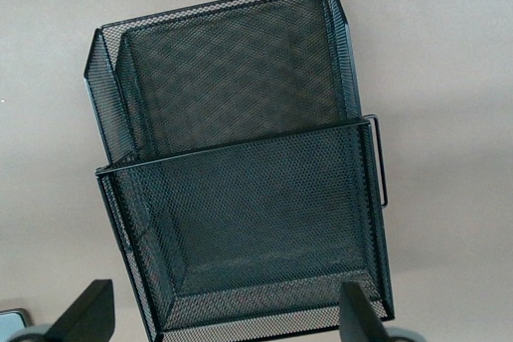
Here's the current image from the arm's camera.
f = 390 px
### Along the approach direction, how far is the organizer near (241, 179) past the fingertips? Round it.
about 0.33 metres

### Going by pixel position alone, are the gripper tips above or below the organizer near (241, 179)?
below

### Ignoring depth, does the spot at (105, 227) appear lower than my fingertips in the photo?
no

